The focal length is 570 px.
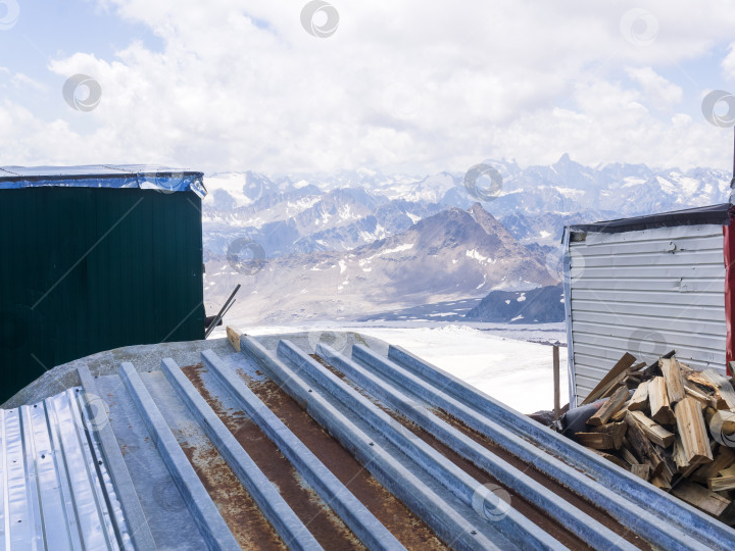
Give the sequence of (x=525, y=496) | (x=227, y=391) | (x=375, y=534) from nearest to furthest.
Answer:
(x=375, y=534), (x=525, y=496), (x=227, y=391)

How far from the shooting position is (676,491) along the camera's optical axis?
506 centimetres

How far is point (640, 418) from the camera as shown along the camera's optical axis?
547cm

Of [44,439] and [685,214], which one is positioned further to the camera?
[685,214]

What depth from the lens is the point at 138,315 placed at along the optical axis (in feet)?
29.1

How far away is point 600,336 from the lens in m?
9.61

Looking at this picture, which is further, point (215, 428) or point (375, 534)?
point (215, 428)

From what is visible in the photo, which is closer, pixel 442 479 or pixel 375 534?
pixel 375 534

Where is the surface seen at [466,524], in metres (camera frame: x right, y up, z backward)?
(0.47, -1.19, -2.71)

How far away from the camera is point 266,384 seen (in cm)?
437

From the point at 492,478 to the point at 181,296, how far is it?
23.0 ft

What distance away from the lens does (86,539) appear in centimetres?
251

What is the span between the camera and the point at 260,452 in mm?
3332

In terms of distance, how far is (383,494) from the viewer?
119 inches

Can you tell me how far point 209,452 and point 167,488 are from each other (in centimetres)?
40

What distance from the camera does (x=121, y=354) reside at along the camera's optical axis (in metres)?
4.87

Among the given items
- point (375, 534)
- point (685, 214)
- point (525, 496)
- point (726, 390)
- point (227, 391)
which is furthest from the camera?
point (685, 214)

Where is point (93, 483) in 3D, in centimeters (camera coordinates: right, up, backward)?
(-137, -104, -290)

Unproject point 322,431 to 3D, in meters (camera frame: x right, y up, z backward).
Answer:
(-0.29, -0.99, -3.65)

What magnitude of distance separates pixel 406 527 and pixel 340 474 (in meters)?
0.53

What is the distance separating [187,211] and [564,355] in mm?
19156

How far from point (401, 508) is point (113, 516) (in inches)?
53.7

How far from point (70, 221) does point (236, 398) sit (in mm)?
5816
